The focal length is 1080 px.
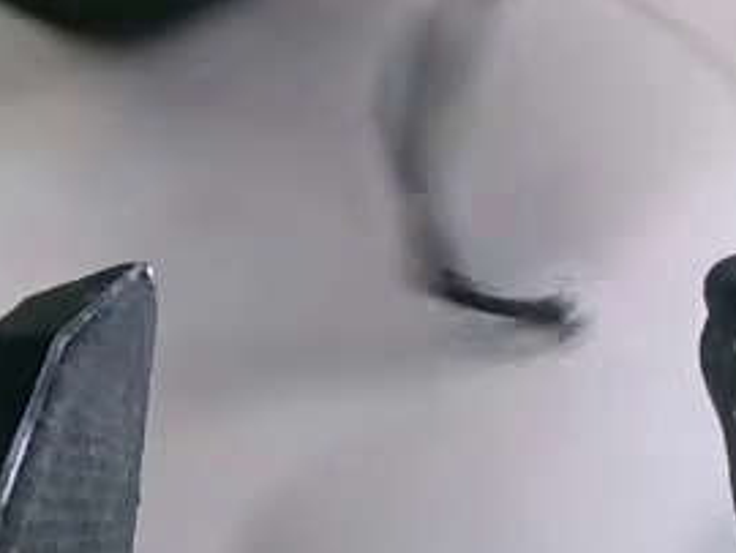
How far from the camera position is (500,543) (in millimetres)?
128

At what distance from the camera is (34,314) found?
0.082 meters

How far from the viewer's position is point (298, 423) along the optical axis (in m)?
0.132

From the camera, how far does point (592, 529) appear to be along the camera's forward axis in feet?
0.423

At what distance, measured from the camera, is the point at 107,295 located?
90 millimetres

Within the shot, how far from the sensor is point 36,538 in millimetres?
67

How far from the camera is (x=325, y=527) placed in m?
0.125

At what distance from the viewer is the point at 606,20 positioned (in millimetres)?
205

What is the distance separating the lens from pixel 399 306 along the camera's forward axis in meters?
0.147
